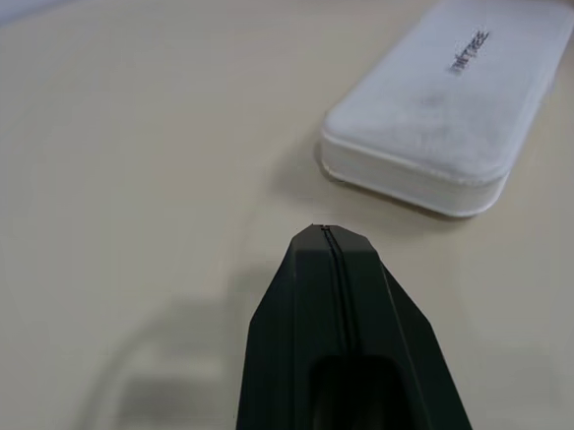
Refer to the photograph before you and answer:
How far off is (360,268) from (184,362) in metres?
0.107

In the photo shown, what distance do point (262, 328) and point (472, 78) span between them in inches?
7.15

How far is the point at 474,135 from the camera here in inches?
6.43

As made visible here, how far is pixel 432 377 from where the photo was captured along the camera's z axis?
0.058 metres

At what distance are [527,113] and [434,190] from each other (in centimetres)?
6.1

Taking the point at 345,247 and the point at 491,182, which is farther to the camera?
the point at 491,182

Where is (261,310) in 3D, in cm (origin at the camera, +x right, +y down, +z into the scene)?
(-0.4, 1.7, 6.8)

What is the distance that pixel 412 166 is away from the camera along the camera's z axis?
0.161 m

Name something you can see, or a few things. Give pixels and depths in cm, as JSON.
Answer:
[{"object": "white box", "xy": [453, 116], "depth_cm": 17.3}]

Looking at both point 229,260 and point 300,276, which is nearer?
point 300,276

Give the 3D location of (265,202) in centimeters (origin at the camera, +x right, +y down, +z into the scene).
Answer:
(-1.1, -0.7, 20.0)

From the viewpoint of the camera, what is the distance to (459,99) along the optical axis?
0.180 m

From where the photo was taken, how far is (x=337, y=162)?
0.184 meters

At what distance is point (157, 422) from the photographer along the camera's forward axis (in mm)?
137

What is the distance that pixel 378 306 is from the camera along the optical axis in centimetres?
6.4

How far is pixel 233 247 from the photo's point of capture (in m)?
0.184

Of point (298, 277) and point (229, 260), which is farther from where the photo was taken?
point (229, 260)

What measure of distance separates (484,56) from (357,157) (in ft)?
0.324
